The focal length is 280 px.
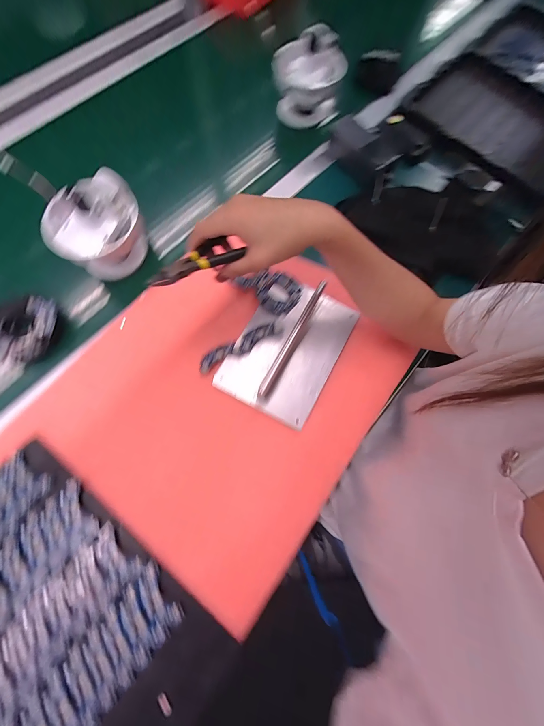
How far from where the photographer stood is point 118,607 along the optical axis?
313 millimetres

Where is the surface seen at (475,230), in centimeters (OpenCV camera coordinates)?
(36.8, -23.9, 50.4)

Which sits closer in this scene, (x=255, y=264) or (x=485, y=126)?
(x=255, y=264)

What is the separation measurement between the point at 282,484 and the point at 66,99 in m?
1.324

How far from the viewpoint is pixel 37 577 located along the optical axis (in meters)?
0.318

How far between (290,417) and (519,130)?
80.6 centimetres

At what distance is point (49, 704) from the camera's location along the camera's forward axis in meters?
0.290

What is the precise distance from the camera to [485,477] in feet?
0.701

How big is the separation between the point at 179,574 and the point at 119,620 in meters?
0.071

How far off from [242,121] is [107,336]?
720 mm

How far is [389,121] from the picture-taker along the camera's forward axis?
0.553m

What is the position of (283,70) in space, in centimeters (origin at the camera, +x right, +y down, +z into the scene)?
(2.2, -54.2, 51.8)

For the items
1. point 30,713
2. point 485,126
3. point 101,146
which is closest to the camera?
point 30,713

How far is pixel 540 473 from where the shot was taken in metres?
0.180

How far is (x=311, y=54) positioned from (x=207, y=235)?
47.9 centimetres

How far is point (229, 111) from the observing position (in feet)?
2.454

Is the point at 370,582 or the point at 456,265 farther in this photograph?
the point at 456,265

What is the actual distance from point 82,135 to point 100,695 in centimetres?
144.7

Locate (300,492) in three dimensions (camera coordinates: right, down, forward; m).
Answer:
(0.043, 0.192, 0.414)

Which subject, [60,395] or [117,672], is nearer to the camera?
[117,672]

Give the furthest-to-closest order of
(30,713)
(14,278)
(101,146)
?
(101,146) → (14,278) → (30,713)

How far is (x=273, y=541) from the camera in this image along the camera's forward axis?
376mm

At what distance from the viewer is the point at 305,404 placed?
395mm
